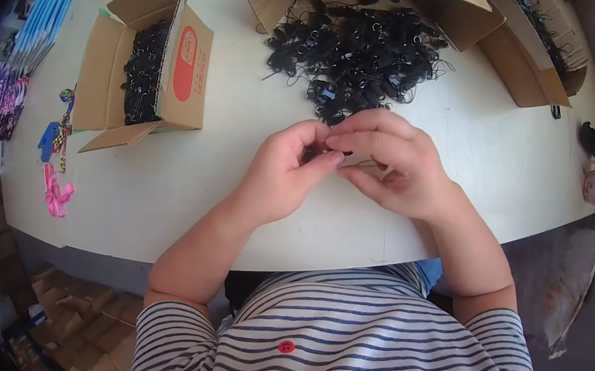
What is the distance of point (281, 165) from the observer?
7.86 inches

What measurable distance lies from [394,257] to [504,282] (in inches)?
6.59

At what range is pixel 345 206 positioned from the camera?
279 millimetres

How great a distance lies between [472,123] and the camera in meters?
0.241

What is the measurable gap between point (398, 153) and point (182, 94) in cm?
22.4

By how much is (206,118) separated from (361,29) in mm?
220

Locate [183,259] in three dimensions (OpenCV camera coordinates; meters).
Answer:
(-0.135, 0.085, 0.242)

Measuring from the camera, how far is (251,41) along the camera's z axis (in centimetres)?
26.4

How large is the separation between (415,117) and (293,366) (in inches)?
11.64

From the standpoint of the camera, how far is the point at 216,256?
231 millimetres

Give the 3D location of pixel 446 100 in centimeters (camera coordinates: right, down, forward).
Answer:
(18.8, -11.2, 24.4)

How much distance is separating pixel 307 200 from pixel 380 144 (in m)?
0.142

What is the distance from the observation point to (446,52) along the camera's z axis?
0.759 ft

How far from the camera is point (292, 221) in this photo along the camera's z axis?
0.291 metres

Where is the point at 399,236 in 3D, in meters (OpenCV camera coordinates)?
(0.128, 0.065, 0.274)

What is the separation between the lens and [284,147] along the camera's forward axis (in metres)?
0.201

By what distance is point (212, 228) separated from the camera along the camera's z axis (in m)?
0.216

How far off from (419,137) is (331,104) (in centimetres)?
12.1
